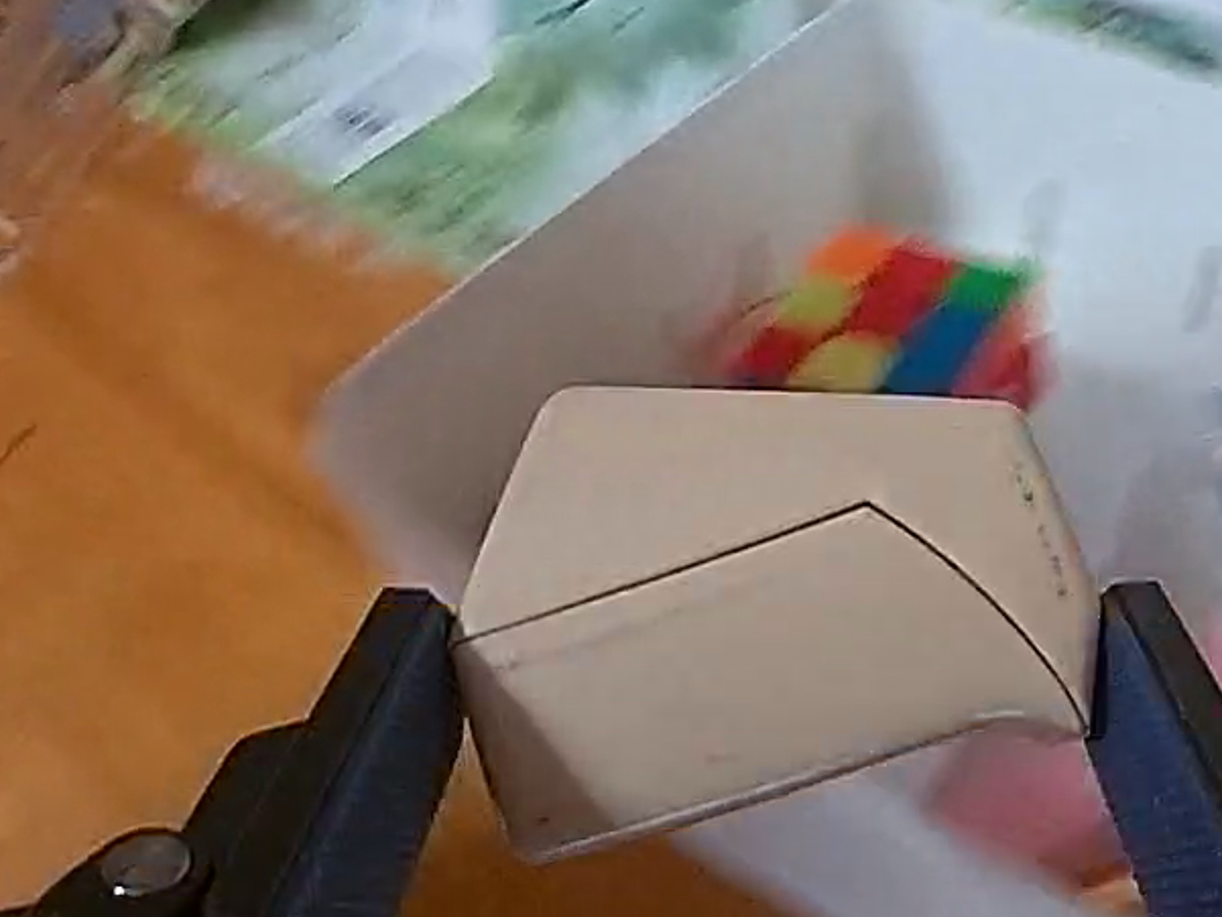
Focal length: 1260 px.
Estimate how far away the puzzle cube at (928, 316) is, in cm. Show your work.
Physical size ≈ 6.4 cm
Edge pixels: (770, 304), (1038, 326)
Size in pixels = √((1038 − 770)² + (326 − 304)²) = 269 px
Distance = focal length × physical size / size in pixels = 1260 × 6.4 / 269 = 30.0 cm
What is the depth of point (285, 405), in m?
0.38
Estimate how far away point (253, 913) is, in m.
0.07
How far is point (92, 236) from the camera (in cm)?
45.0
